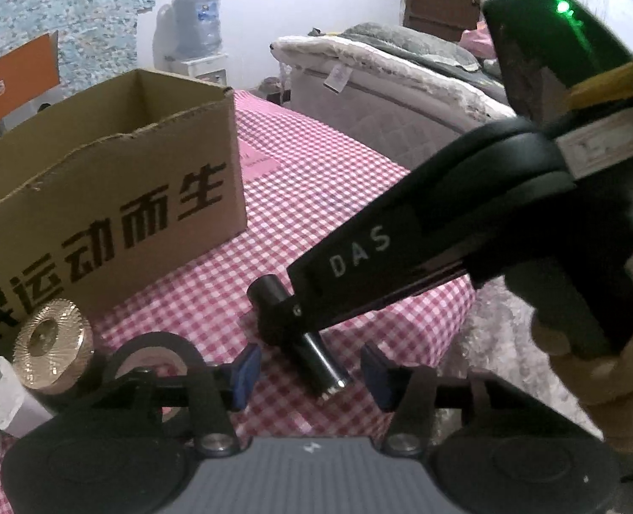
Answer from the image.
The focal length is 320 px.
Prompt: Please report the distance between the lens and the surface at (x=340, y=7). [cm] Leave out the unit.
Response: 180.2

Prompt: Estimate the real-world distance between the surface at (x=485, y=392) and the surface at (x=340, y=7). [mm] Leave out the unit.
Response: 2564

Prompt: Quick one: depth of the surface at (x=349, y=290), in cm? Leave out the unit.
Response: 9.0

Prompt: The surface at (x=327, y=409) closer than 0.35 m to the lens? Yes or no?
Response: yes

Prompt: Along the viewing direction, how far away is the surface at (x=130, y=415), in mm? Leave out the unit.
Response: 60

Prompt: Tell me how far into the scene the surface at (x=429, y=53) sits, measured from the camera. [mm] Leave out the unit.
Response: 658

